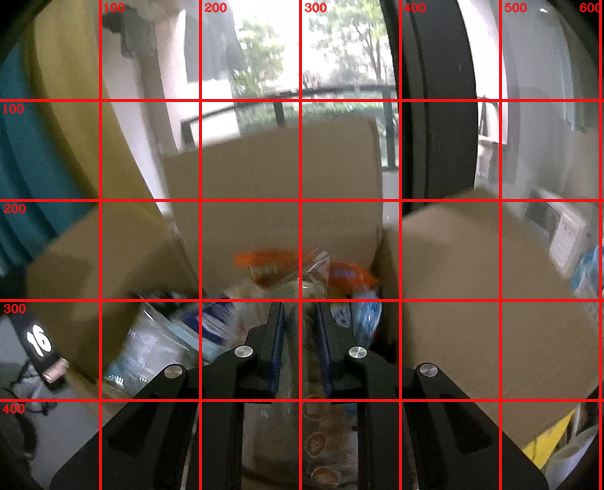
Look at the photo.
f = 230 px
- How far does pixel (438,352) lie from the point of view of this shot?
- 0.099 metres
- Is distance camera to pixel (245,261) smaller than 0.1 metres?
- No
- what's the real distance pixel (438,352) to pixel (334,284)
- 0.127 metres
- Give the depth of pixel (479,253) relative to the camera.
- 0.124 metres
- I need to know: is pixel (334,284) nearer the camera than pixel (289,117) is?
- Yes
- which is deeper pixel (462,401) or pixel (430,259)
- Pixel (430,259)
